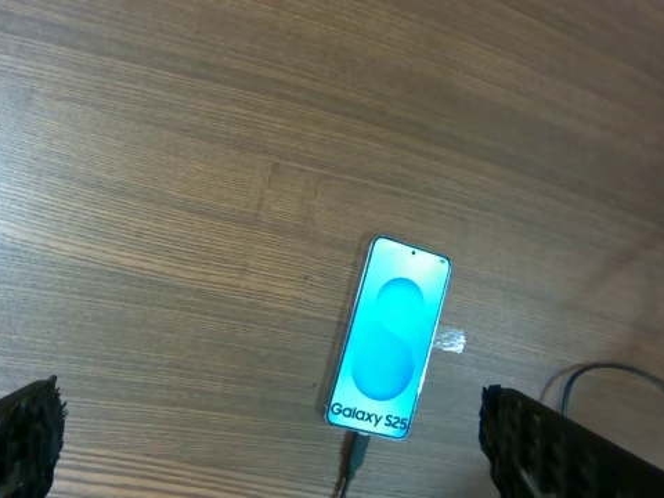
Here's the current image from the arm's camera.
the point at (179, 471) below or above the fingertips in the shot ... below
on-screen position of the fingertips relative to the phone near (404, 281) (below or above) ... below
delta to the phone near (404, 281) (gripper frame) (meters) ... right 0.096, down 0.101, forward 0.229
